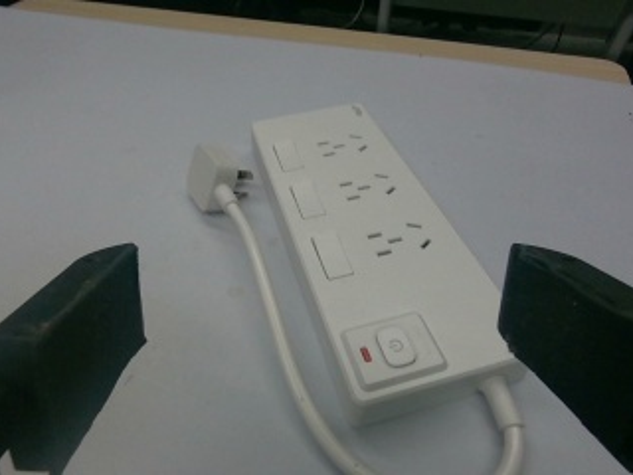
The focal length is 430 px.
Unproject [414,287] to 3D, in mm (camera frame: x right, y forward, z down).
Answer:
(47, 213, 24)

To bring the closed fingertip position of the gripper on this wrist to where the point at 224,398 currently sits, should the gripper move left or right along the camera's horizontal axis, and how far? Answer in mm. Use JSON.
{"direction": "left", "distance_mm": 43}

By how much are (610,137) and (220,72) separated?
0.33 metres

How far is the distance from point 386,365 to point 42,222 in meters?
0.24

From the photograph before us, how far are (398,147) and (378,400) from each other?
208 mm

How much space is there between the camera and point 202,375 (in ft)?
0.68

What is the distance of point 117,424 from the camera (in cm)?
18.8

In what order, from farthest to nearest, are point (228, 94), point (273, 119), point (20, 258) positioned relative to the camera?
point (228, 94)
point (273, 119)
point (20, 258)

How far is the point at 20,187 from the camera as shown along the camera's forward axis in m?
0.29

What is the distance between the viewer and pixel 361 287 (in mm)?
213

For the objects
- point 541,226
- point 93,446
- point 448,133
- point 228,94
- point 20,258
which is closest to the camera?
point 93,446

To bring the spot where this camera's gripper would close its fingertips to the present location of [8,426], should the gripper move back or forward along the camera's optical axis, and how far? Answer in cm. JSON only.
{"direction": "back", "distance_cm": 5.3}

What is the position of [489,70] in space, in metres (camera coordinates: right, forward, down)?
(0.161, 0.415, -0.156)

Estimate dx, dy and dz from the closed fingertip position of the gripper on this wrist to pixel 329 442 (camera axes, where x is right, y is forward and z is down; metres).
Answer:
(0.006, 0.067, 0.079)

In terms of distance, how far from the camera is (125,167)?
312mm

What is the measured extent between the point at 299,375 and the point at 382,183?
0.420 ft

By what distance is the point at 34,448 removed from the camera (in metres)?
0.06

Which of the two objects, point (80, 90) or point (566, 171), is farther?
point (80, 90)

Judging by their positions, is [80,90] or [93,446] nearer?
[93,446]

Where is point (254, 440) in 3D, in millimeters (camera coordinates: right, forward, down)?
(-28, 187, 89)

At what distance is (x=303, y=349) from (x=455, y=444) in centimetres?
7.9

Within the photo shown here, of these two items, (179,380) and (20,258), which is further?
(20,258)

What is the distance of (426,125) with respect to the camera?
353 millimetres

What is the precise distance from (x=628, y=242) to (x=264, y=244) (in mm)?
219

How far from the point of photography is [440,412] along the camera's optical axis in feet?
0.65

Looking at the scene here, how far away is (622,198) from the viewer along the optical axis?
0.979 ft

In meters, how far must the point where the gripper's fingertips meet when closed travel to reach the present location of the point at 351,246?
0.12
